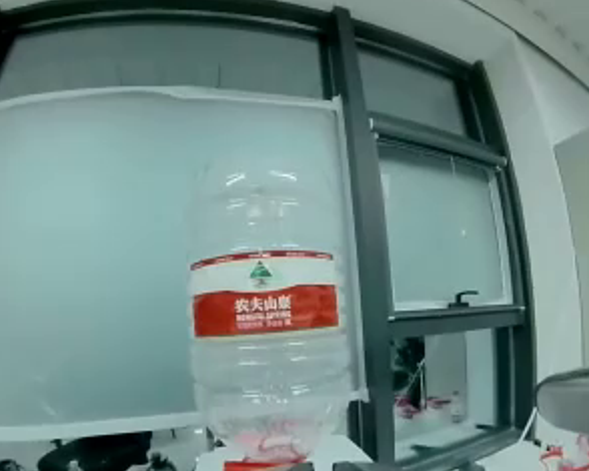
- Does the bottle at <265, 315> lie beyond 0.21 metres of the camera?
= yes
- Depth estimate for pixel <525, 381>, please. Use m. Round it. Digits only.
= 1.14
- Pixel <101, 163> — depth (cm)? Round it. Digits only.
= 98
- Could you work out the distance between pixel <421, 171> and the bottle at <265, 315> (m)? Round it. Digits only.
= 1.22
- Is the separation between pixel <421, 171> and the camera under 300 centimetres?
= yes
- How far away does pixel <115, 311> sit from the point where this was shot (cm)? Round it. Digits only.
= 86
